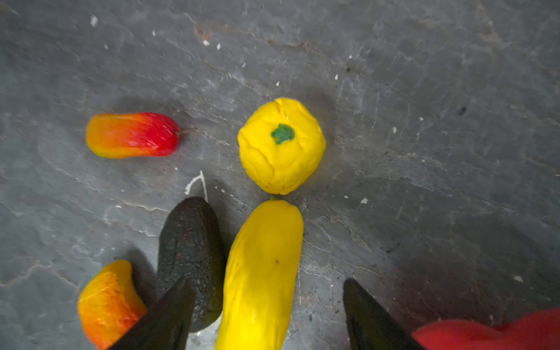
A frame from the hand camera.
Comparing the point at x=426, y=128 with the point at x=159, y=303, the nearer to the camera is the point at x=159, y=303.
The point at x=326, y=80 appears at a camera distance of 19.2 centimetres.
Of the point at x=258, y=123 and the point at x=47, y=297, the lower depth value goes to the point at x=258, y=123.
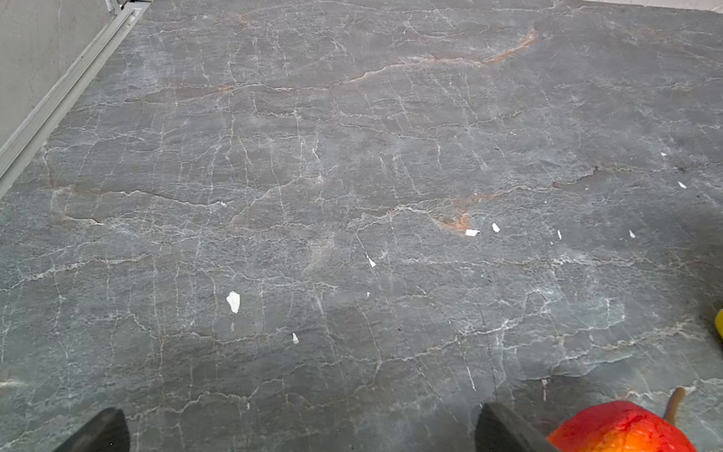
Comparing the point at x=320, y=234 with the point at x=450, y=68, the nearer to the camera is the point at x=320, y=234.
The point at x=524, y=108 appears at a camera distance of 27.7 centimetres.
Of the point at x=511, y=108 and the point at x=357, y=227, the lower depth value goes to the point at x=357, y=227.
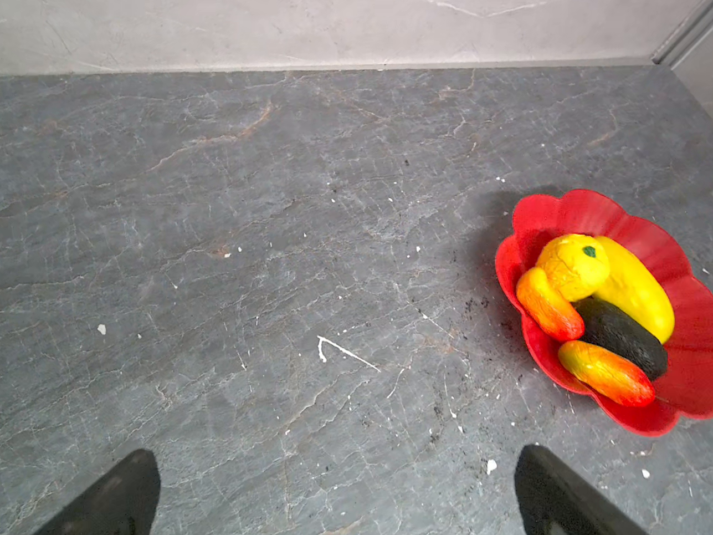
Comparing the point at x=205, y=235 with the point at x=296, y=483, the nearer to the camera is the point at x=296, y=483.
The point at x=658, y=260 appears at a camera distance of 45.2 centimetres.
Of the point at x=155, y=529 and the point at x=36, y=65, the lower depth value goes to the point at x=155, y=529.
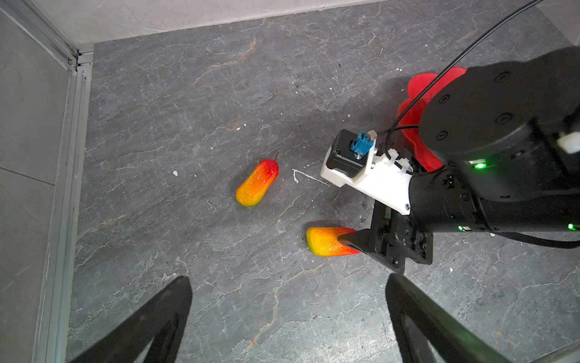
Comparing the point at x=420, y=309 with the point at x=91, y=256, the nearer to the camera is the point at x=420, y=309.
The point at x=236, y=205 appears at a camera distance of 33.2 centimetres.
